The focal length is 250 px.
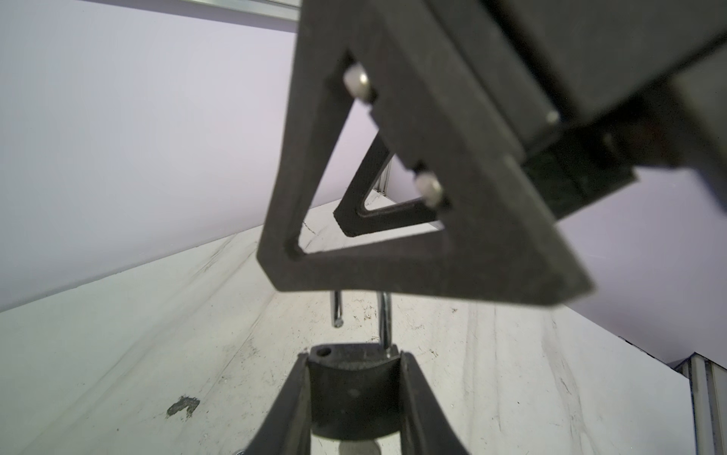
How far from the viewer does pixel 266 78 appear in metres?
0.483

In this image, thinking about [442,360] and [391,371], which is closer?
[391,371]

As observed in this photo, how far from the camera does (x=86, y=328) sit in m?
0.352

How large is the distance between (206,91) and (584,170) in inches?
20.39

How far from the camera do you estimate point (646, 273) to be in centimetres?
45.4

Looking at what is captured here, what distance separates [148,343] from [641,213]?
797 millimetres

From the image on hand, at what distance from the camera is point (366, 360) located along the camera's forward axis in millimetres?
88

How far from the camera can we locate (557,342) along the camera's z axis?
0.423 meters

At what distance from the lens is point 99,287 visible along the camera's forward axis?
0.408 metres

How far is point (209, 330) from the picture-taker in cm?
37.1

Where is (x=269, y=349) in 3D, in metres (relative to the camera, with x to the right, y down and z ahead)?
(-0.124, 0.164, 0.359)

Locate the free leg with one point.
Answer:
(337, 313)

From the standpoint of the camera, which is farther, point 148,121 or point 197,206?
point 197,206

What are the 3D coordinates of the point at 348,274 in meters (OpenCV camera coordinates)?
(-0.002, 0.012, 0.067)

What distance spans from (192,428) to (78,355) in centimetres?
18.7

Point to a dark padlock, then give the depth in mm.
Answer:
(350, 388), 85 mm

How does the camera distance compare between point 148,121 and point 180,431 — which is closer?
point 180,431

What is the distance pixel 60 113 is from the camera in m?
0.333

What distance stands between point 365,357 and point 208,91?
1.618ft
